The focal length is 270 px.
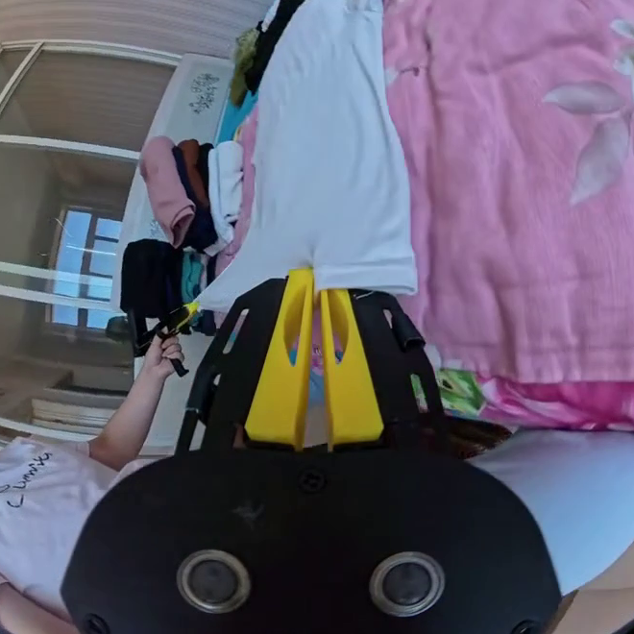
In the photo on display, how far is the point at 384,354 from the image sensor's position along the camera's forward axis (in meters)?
0.081

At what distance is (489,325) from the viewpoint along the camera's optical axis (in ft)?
0.467

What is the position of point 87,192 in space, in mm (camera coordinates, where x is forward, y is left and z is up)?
(1133, 1379, 673)

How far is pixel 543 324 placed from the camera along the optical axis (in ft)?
0.368

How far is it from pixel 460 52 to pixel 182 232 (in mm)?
749

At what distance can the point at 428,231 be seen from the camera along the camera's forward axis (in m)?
0.177

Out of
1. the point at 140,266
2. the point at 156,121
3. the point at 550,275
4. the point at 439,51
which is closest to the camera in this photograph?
the point at 550,275

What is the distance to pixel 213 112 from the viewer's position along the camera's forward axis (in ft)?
3.991

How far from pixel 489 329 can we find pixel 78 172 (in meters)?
1.939

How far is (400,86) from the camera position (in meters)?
0.185

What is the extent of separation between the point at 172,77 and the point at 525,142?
198.6 centimetres

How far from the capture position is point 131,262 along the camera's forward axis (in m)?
0.782

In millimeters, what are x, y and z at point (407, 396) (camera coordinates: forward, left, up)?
(70, -24, -22)

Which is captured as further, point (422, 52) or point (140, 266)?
point (140, 266)

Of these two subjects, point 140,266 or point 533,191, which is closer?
point 533,191

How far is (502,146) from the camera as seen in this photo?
0.116 metres

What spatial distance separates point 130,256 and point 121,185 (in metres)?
0.851

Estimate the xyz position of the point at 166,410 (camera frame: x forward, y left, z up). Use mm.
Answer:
(1332, 819, -545)

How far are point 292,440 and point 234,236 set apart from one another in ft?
2.220

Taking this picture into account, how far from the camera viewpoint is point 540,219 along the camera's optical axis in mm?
105

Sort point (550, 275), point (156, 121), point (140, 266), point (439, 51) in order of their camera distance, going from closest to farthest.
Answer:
1. point (550, 275)
2. point (439, 51)
3. point (140, 266)
4. point (156, 121)

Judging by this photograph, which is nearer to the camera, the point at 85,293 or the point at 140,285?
the point at 140,285

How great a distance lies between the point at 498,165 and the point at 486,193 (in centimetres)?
1.9
